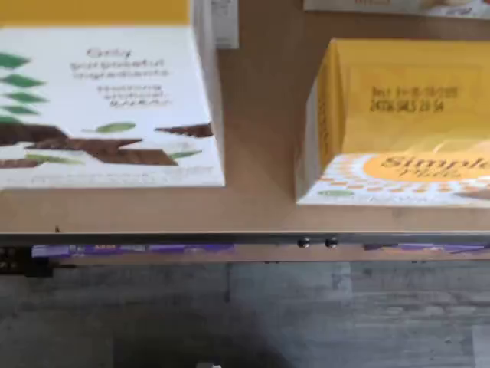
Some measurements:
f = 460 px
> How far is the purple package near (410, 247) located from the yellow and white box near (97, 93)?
727 millimetres.
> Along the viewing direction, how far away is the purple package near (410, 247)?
782 millimetres.
